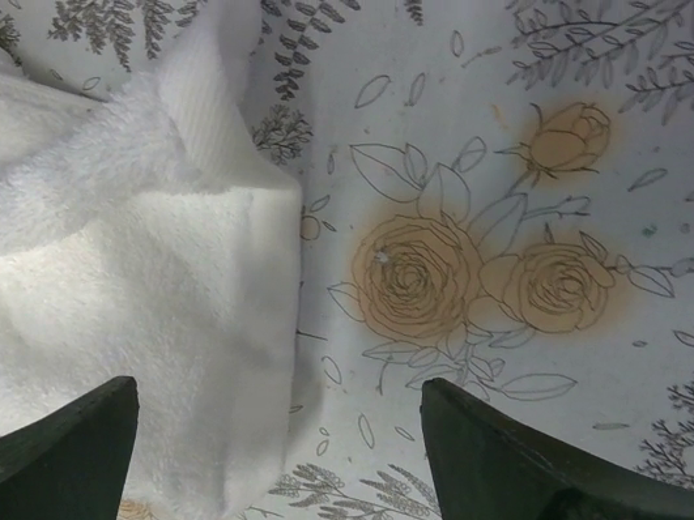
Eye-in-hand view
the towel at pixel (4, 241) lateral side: left
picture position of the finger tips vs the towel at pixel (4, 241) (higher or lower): lower
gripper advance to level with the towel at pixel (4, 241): 2.0 in
